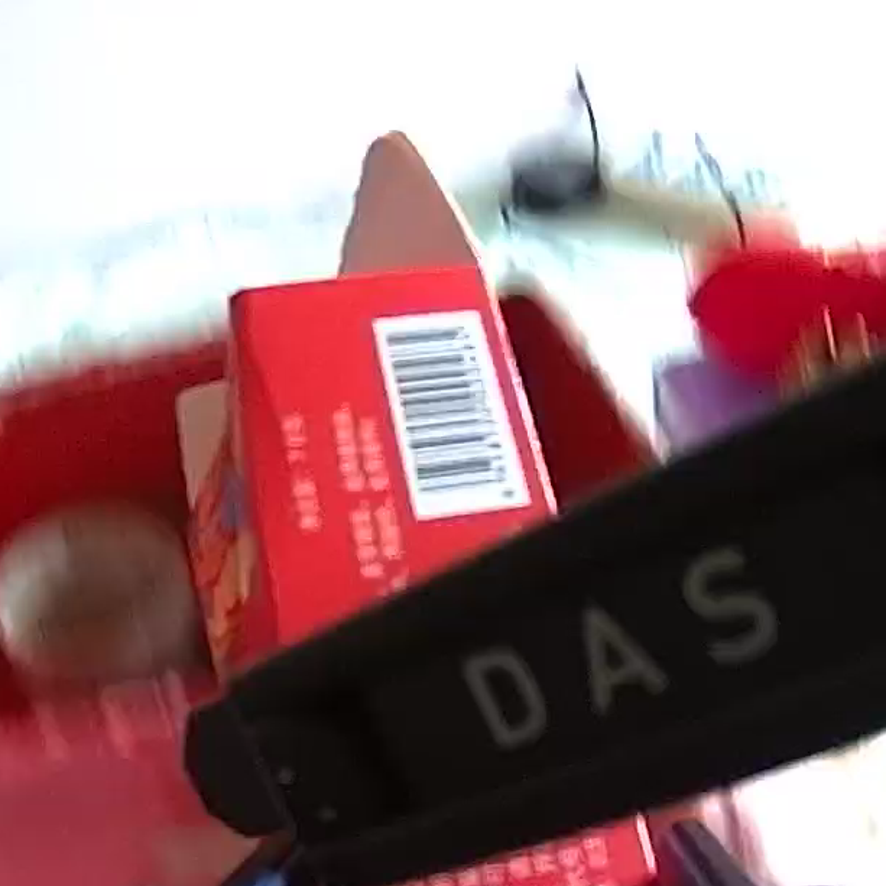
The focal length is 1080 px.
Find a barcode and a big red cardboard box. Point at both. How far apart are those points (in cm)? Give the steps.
Barcode: at (447, 403), depth ≈ 15.5 cm
Big red cardboard box: at (367, 443), depth ≈ 15.1 cm
Difference across the image ≈ 1.3 cm
Depth difference = 15.5 - 15.1 = 0.4 cm
Total distance = sqrt(difference across the image^2 + depth difference^2) = sqrt(1.3^2 + 0.4^2) = 1.4 cm
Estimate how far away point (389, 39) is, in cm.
69.7
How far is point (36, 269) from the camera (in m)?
0.705
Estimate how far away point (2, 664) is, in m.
0.428
